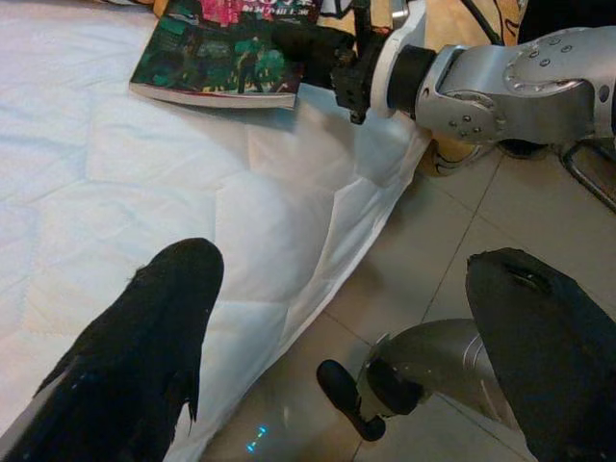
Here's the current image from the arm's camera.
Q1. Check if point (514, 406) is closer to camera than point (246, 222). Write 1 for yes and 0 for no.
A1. 1

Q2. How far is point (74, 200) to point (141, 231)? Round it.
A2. 5 centimeters

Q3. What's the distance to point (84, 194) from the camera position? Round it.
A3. 27 centimeters

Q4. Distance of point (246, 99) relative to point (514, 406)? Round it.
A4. 28 centimeters

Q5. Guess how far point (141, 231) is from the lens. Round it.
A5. 28 centimeters

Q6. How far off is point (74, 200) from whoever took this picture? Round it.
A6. 27 centimeters

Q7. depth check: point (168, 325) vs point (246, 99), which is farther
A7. Point (246, 99)

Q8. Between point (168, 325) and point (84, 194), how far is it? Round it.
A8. 25 centimeters

